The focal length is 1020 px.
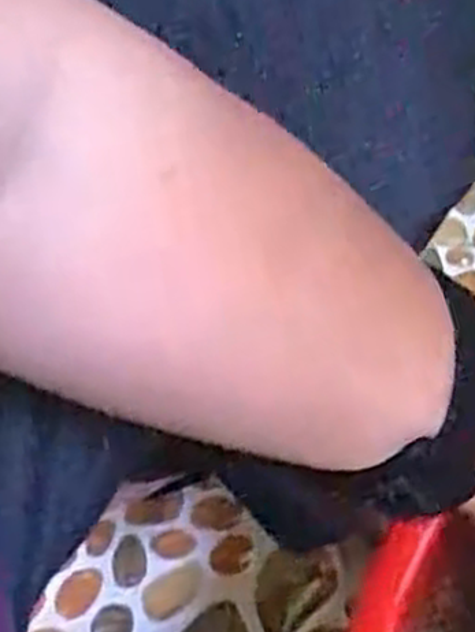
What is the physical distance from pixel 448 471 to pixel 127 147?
146 mm

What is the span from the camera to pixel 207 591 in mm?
685

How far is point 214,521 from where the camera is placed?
0.692 metres

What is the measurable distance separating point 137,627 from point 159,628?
1.4cm

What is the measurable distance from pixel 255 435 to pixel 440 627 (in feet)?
1.074

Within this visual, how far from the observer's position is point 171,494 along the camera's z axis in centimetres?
69.3

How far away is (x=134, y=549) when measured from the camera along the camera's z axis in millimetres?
692

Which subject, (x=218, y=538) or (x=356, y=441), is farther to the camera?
(x=218, y=538)

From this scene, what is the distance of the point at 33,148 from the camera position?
0.734ft

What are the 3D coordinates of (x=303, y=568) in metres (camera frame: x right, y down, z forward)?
(0.043, 0.160, 0.681)

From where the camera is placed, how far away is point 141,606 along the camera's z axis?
2.253ft

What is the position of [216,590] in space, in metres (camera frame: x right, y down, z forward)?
(-0.011, 0.173, 0.686)

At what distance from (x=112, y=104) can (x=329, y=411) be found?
10.6 centimetres

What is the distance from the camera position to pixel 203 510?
2.276 feet

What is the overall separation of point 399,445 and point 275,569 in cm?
40.7

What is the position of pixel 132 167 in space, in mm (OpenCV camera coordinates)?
(-24, -34, 235)

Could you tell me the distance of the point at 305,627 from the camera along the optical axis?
67.5 centimetres

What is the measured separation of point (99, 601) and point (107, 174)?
504 millimetres

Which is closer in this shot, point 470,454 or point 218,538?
point 470,454

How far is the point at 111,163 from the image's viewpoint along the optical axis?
23.3 centimetres
